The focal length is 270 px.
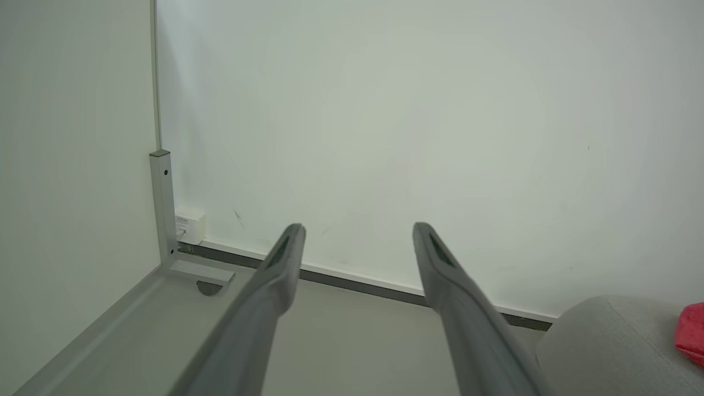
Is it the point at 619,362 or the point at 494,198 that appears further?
the point at 494,198

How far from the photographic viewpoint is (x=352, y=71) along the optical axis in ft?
2.07

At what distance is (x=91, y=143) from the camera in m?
0.43

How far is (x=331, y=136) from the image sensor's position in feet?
2.28

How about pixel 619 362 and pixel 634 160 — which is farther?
pixel 634 160

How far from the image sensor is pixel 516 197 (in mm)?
724

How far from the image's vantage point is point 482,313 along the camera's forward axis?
6.7 centimetres

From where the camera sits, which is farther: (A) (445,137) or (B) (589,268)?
(B) (589,268)

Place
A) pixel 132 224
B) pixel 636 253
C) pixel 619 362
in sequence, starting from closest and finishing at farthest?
pixel 619 362
pixel 132 224
pixel 636 253

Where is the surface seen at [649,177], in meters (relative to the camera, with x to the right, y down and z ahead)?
(0.788, -0.089, 0.670)

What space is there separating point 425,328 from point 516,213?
42.9 centimetres

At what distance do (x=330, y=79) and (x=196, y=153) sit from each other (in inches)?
16.91

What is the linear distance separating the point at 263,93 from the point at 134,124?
0.29 m

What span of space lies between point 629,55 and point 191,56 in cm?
103.2

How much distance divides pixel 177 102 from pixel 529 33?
0.87m

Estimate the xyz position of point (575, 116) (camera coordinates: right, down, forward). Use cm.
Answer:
(53.9, -22.9, 63.0)

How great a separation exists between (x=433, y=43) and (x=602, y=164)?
21.12 inches

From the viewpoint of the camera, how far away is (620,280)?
0.81 metres

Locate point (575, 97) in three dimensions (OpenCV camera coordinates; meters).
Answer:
(0.526, -0.269, 0.613)

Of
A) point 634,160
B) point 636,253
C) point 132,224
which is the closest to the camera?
point 132,224

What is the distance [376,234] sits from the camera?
801 mm

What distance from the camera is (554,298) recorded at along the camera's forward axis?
2.793 feet

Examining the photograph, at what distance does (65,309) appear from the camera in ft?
1.46
